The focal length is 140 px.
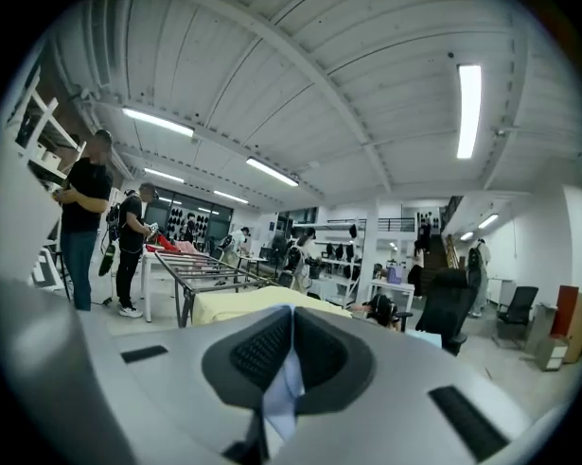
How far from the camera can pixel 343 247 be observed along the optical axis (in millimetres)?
2887

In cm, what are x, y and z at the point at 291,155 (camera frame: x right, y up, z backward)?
(-1.0, 151.6, -262.2)

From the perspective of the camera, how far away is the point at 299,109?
5.097 ft

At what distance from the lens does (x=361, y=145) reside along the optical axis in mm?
1703

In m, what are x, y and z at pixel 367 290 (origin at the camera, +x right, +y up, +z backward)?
(1.686, -1.284, -2.765)

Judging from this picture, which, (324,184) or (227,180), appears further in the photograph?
(227,180)

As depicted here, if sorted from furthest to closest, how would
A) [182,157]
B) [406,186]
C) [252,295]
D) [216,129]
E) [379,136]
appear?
[182,157] > [406,186] > [216,129] > [379,136] > [252,295]

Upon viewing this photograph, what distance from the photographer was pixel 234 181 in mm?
4243

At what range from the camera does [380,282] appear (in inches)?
91.85

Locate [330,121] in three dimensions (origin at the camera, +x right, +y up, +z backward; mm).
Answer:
(531, 1545, -1654)

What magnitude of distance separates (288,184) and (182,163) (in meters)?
3.082

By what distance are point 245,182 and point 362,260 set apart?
3920 mm

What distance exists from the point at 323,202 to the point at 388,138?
2696 mm

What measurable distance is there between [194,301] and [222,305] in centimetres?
10.8

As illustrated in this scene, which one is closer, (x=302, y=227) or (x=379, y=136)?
(x=379, y=136)

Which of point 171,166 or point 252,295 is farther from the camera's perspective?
point 171,166

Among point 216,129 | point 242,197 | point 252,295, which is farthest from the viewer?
point 242,197

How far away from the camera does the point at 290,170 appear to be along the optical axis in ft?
10.450

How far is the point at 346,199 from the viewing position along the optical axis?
363.6 centimetres

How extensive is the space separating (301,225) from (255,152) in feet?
7.220

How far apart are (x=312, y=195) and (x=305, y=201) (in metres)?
0.878

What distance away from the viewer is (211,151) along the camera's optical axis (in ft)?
8.934

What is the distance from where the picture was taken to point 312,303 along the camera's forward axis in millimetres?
594
